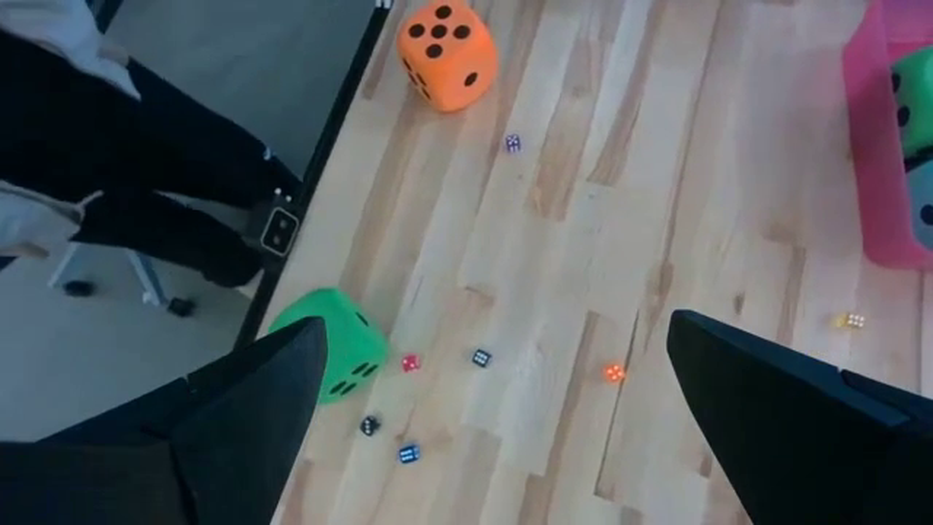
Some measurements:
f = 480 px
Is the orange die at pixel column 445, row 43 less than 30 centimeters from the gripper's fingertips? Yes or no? No
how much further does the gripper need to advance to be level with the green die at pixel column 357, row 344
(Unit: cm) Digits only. 27.2
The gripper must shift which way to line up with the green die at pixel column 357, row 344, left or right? left
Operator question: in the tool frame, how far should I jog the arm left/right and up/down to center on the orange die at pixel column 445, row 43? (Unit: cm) 2.9 to the left / 9.0 up
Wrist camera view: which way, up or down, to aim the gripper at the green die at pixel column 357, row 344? down
